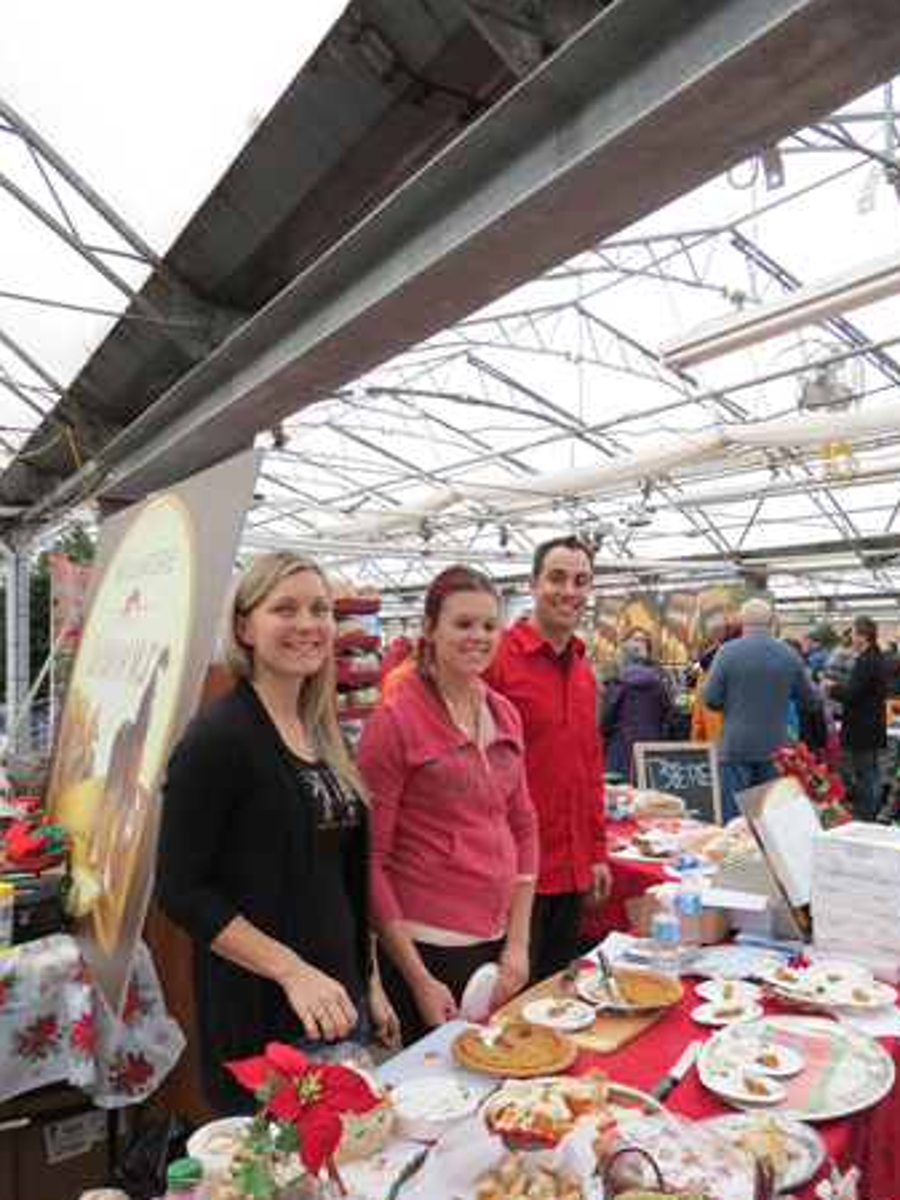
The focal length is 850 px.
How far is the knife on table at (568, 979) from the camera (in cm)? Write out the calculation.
Edges: (578, 956), (562, 997)
Physical size ≈ 10.7 cm
Size in the image = √((578 − 562)² + (997 − 956)²) = 44 px
Distance = focal length × physical size ÷ size in the image = 850 × 10.7 ÷ 44 = 206.7 cm
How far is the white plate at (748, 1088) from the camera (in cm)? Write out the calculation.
Edges: (699, 1080), (787, 1093)
Physical size ≈ 16.3 cm
Size in the image = √((787 − 699)² + (1093 − 1080)²) = 89 px
Distance = focal length × physical size ÷ size in the image = 850 × 16.3 ÷ 89 = 155.7 cm
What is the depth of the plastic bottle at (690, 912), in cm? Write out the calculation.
Edges: (688, 858), (688, 953)
Physical size ≈ 27.6 cm
Size in the image = 953 − 858 = 95 px
Distance = focal length × physical size ÷ size in the image = 850 × 27.6 ÷ 95 = 246.9 cm
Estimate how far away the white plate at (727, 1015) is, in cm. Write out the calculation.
Edges: (691, 1015), (763, 1013)
Physical size ≈ 16.2 cm
Size in the image = √((763 − 691)² + (1015 − 1013)²) = 72 px
Distance = focal length × physical size ÷ size in the image = 850 × 16.2 ÷ 72 = 191.2 cm
